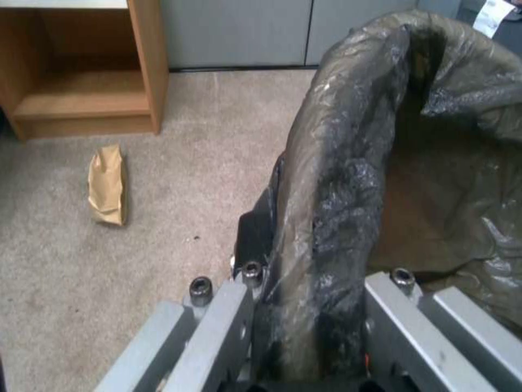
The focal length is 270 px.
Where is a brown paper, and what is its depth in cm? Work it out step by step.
Pixel: (107, 200)
Edges: (106, 146), (107, 222)
Apparent size = √((107 - 106)² + (222 - 146)²) = 76 px
Physical size ≈ 19.4 cm
Distance = focal length × physical size / apparent size = 270 × 19.4 / 76 = 68.9 cm
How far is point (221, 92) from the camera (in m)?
1.060
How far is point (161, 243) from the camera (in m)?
0.663
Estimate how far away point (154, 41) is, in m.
0.866
